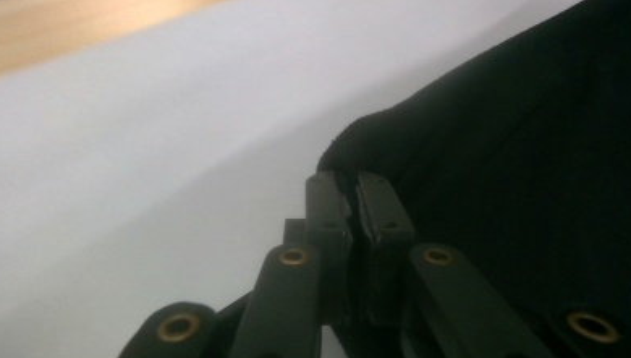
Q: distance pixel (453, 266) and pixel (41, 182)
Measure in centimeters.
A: 19.5 cm
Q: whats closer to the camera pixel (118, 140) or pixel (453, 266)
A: pixel (453, 266)
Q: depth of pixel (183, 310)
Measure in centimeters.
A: 6.1 cm
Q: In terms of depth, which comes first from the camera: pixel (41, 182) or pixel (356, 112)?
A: pixel (41, 182)
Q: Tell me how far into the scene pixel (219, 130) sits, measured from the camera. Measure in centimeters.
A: 20.4 cm
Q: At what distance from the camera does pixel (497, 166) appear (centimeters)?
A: 19.4 cm
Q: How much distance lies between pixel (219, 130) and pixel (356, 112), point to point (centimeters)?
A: 8.7 cm
